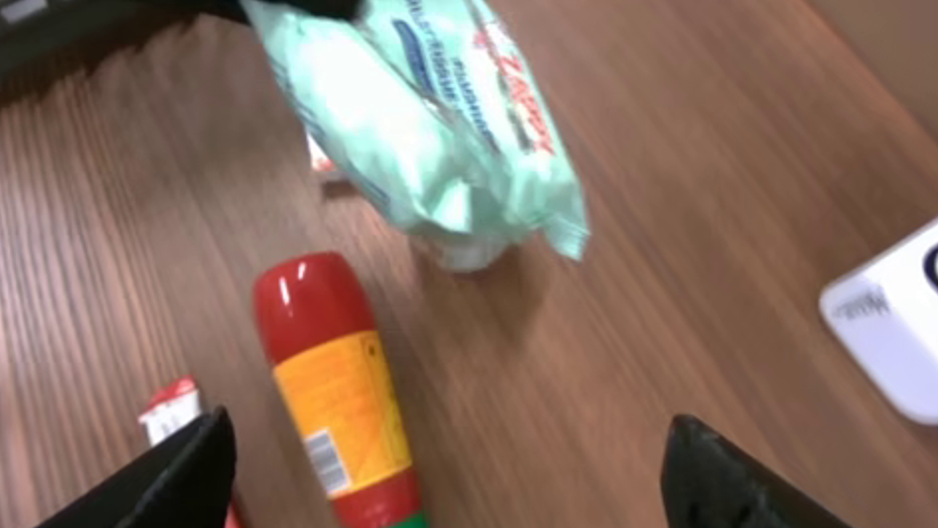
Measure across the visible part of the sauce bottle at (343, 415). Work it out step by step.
Physical size ~ 5.0 cm
Edges: (298, 431), (395, 399)
Apparent size = sqrt((395 - 298)**2 + (431 - 399)**2) = 102 px
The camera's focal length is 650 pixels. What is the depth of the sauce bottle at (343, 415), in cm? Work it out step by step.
Depth = focal length * physical size / apparent size = 650 * 5.0 / 102 = 31.9 cm
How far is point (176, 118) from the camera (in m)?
0.439
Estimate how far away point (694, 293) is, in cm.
39.8
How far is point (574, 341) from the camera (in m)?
0.385
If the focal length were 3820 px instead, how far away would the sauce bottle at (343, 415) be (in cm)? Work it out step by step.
Depth = focal length * physical size / apparent size = 3820 * 5.0 / 102 = 187.3 cm
